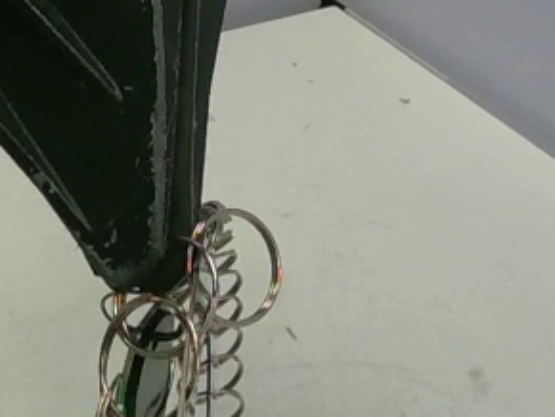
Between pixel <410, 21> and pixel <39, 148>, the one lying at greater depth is pixel <410, 21>.
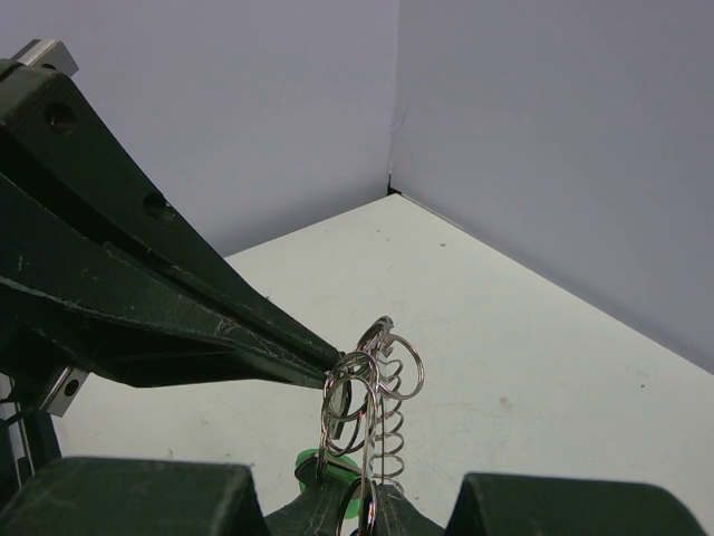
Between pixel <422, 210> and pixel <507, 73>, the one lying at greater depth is pixel <422, 210>.
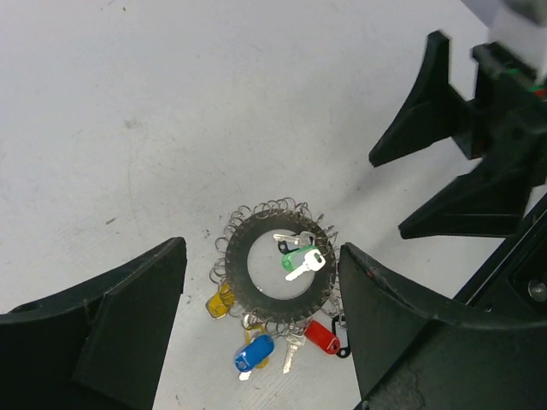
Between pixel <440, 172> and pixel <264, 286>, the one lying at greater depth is pixel <440, 172>.
